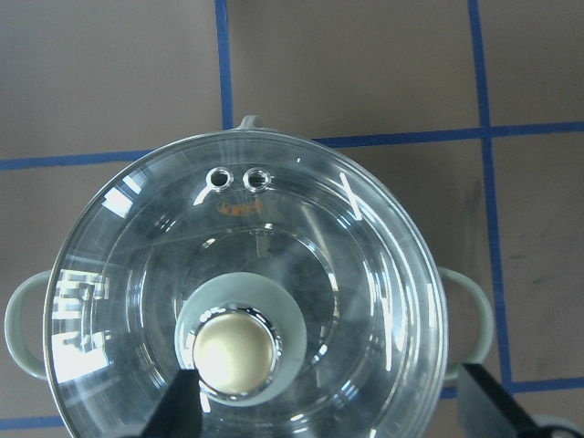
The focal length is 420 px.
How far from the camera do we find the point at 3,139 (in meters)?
0.392

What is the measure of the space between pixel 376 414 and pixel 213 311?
0.141 meters

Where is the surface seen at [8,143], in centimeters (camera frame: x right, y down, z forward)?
(-27.0, -6.8, 39.2)

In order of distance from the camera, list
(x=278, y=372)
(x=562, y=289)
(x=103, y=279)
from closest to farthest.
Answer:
(x=278, y=372) < (x=103, y=279) < (x=562, y=289)

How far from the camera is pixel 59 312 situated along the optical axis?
0.252m

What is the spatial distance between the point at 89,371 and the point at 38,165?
0.224 m

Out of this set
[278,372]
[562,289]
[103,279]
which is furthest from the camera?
[562,289]

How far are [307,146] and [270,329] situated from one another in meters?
0.118

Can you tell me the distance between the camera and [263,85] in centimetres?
39.4

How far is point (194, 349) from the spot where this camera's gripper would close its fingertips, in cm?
6.3

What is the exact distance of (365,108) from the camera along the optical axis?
393 mm

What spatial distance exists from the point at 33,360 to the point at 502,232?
38.5cm

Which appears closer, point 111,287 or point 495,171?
point 111,287

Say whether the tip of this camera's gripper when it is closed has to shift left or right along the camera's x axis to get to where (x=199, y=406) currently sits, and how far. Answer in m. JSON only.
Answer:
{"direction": "left", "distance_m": 0.044}

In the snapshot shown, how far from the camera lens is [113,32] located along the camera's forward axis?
396 mm

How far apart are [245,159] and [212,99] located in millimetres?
155

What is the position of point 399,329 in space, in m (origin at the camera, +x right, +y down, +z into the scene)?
(0.065, 0.073, 0.269)

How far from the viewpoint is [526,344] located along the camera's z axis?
385 millimetres

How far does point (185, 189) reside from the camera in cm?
27.1

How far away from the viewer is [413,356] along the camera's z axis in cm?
26.1

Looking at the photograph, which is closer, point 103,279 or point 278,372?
point 278,372

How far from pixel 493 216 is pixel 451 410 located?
0.593ft

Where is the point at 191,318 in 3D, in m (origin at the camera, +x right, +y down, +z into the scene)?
(-0.052, 0.050, 0.206)

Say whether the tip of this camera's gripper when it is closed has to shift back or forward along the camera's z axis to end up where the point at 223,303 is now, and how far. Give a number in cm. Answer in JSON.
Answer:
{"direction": "forward", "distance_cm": 3.8}

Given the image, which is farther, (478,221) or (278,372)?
(478,221)

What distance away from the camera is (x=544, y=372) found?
38.4cm

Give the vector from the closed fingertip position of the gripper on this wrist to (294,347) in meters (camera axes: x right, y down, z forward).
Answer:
(-0.012, 0.006, 0.054)
